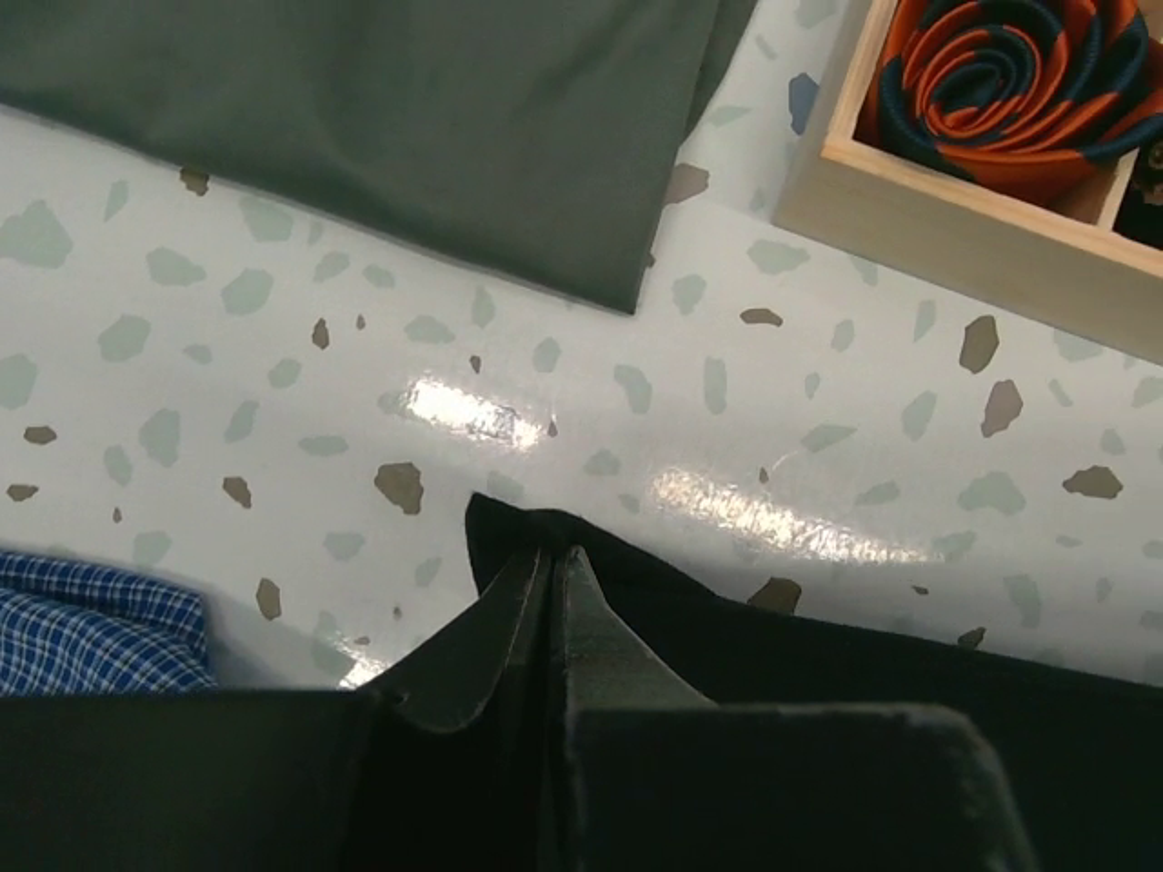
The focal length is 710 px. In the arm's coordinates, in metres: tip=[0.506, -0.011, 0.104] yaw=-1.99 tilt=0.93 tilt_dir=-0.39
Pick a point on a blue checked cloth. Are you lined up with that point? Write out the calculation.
Blue checked cloth: pixel (86, 627)
Going straight down, the gripper lands at: (572, 538)
Gap right in the picture ≈ -0.142 m
Gap up in the picture ≈ -0.025 m
Picture right, in the arm's axes = (cos(yaw), sin(yaw)) = (cos(-1.99), sin(-1.99)) = (-0.407, -0.913)
Picture up, in the arm's axes = (-sin(yaw), cos(yaw)) = (0.913, -0.407)
Move = gap right * picture right + gap up * picture up = -0.142 * (-0.407, -0.913) + (-0.025) * (0.913, -0.407) = (0.035, 0.140) m
Target = tip + move = (0.506, -0.011) + (0.035, 0.140) = (0.541, 0.129) m
Distance to move = sqrt(0.035^2 + 0.140^2) = 0.144 m
Lined up (within 0.02 m)? 0.144 >= 0.02, so no
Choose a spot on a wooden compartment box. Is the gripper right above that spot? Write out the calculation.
Wooden compartment box: pixel (1056, 264)
Going straight down, the gripper lands at: (572, 538)
Gap right in the picture ≈ 0.139 m
Gap up in the picture ≈ 0.081 m
Picture right, in the arm's axes = (cos(yaw), sin(yaw)) = (cos(-1.99), sin(-1.99)) = (-0.407, -0.913)
Picture up, in the arm's axes = (-sin(yaw), cos(yaw)) = (0.913, -0.407)
Move = gap right * picture right + gap up * picture up = 0.139 * (-0.407, -0.913) + 0.081 * (0.913, -0.407) = (0.017, -0.160) m
Target = tip + move = (0.506, -0.011) + (0.017, -0.160) = (0.523, -0.171) m
Distance to move = sqrt(0.017^2 + (-0.160)^2) = 0.161 m
Lined up (within 0.02 m)? 0.161 >= 0.02, so no
